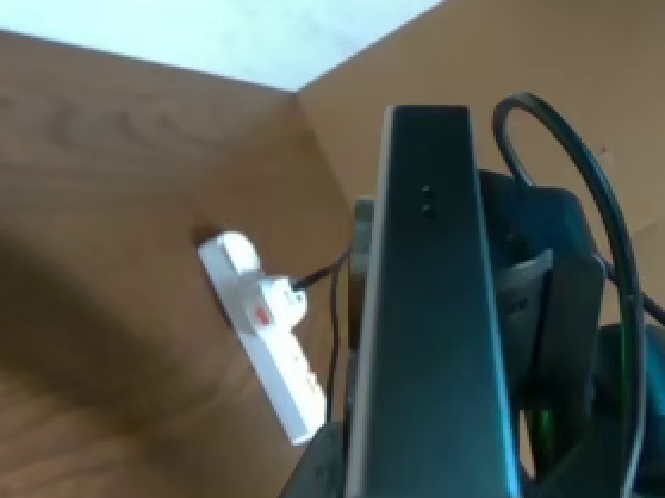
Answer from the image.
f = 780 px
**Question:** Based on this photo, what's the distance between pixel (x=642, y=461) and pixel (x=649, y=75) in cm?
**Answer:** 83.7cm.

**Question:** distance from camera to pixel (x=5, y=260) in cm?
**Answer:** 55.0cm.

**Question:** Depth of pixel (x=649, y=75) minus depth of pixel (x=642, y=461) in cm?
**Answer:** 71.5cm.

